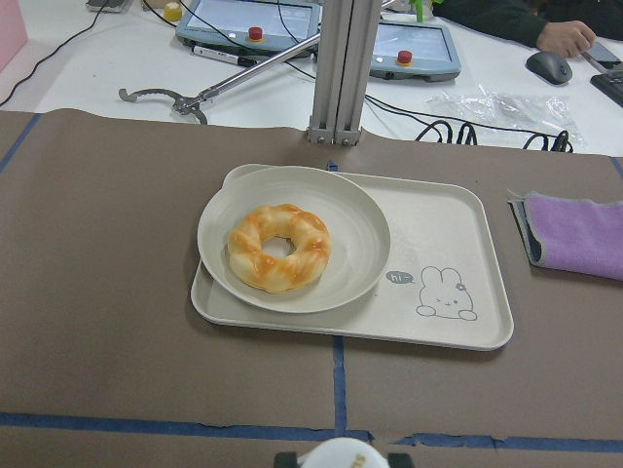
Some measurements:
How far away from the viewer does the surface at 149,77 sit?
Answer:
0.878 metres
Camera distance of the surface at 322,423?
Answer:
0.365 metres
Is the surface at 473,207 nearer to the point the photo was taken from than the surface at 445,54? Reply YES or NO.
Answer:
YES
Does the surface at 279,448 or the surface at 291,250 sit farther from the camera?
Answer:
the surface at 291,250
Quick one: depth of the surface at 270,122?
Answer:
0.811 metres
